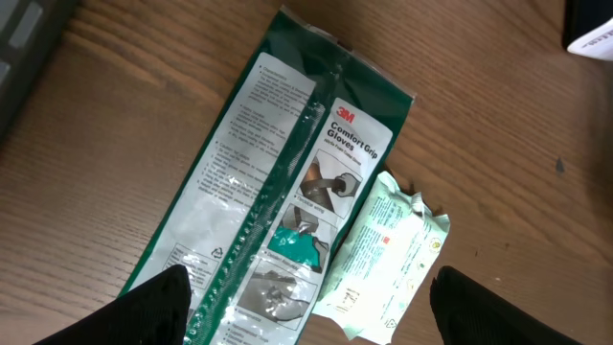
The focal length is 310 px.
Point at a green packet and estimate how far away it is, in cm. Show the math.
Position in the image: (254, 226)
Edges: (197, 155), (343, 236)
Size in pixels = sqrt((343 - 197)^2 + (236 - 155)^2) = 167 px
True size: about 13.2 cm
Depth = focal length * true size / size in pixels = 310 * 13.2 / 167 = 24.5 cm
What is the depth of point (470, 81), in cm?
30.3
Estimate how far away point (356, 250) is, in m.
0.25
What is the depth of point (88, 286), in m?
0.22
